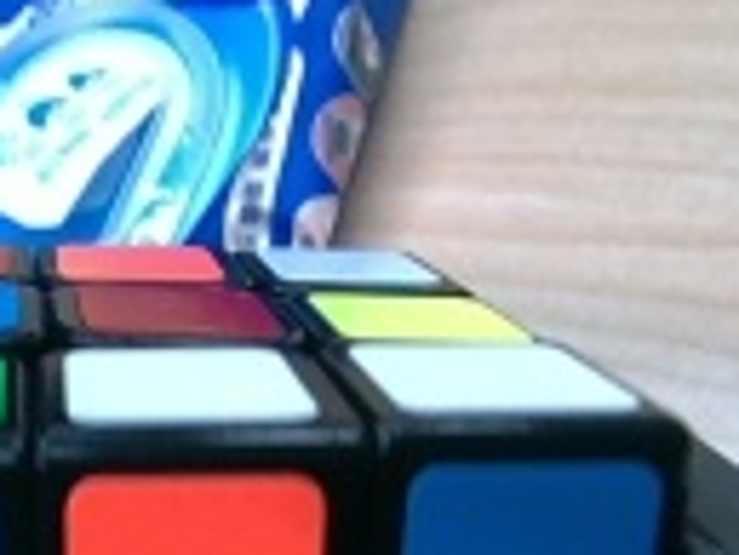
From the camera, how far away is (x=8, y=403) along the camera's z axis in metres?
0.073

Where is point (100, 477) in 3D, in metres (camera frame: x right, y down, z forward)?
(-0.015, 0.011, 0.068)

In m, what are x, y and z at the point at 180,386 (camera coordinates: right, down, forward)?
(-0.012, 0.007, 0.076)

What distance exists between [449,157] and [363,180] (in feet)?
0.067

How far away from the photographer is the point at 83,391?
0.074 metres

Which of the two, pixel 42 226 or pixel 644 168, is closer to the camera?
pixel 644 168

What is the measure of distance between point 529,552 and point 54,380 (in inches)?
1.21

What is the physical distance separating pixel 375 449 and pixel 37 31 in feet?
0.942

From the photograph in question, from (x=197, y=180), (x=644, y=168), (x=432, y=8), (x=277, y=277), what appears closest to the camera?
(x=277, y=277)

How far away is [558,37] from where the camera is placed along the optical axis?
11.52 inches

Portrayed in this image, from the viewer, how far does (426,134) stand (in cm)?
29.2

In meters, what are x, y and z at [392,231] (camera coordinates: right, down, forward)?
(0.004, -0.010, 0.280)

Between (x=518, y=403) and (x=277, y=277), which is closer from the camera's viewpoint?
(x=518, y=403)

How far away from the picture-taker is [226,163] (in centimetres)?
28.2

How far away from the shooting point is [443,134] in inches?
11.42

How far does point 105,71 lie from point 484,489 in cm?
25.8

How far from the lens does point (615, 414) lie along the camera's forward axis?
0.080 metres

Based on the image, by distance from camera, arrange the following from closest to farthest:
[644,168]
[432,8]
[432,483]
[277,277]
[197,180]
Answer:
[432,483], [277,277], [644,168], [197,180], [432,8]

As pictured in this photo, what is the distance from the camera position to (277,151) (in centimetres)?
27.0

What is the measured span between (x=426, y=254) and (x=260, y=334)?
7.28 inches

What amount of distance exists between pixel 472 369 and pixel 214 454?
21 millimetres

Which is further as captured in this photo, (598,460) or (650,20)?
(650,20)

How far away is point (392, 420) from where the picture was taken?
74 mm
